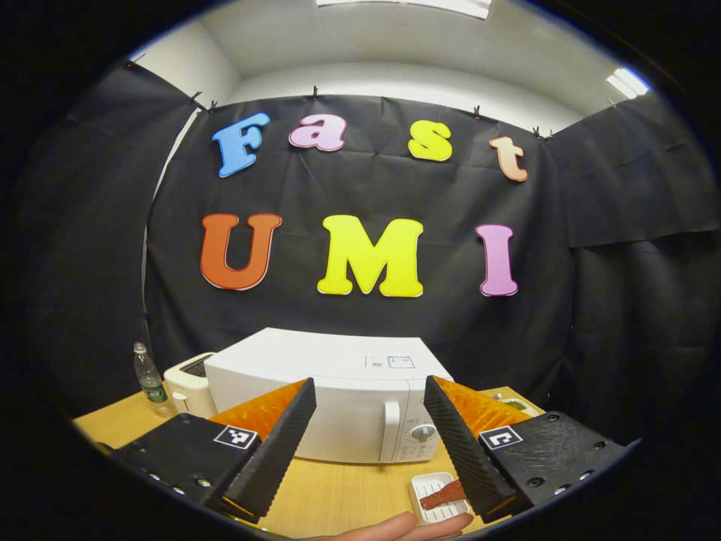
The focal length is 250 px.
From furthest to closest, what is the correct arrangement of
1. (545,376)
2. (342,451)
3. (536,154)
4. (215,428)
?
1. (536,154)
2. (545,376)
3. (342,451)
4. (215,428)

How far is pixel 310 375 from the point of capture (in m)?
0.309

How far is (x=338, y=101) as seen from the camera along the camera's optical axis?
0.804m

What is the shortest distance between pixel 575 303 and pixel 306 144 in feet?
4.229

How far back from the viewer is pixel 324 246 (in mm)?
754

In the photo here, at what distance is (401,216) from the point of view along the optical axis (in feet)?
2.554

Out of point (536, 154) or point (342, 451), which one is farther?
point (536, 154)

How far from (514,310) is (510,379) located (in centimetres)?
30.5

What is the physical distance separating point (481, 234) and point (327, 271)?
0.537m

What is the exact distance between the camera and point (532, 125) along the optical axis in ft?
2.800

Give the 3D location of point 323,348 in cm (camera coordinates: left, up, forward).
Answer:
(7.6, -17.5, 45.1)

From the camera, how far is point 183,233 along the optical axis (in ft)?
2.259

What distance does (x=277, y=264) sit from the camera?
0.731 meters

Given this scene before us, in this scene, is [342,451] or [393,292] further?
[393,292]

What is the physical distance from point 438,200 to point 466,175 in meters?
0.179

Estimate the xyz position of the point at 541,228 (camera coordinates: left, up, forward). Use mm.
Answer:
(-710, 194, 739)

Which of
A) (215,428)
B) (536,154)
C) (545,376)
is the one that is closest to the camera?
(215,428)

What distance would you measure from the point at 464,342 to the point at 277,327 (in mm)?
612

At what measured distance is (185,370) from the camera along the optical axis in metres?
0.366

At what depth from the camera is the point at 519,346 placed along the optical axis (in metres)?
0.692

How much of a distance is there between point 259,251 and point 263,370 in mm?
519

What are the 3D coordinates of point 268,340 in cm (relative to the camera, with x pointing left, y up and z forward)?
(20.0, -16.8, 46.9)

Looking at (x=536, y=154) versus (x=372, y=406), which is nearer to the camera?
(x=372, y=406)
